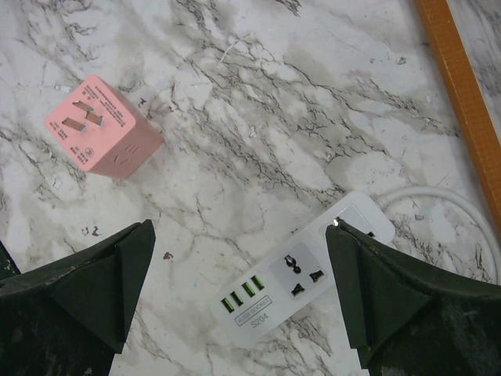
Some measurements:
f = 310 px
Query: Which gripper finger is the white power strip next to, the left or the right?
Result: The white power strip is next to the right gripper finger.
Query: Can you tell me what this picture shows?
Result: A pink cube-shaped plug adapter and a white power strip with a cord lie on a marble-patterned surface, with two dark gripper fingers at the bottom of the view.
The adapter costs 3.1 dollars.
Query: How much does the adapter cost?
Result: 3.1 dollars
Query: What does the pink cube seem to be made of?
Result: Plastic, with metal prongs
Query: Is the target, the white power strip at <289, 286>, left or right of where the fingers are? Tell me briefly.
Result: For the white power strip at <289, 286>, it's right.
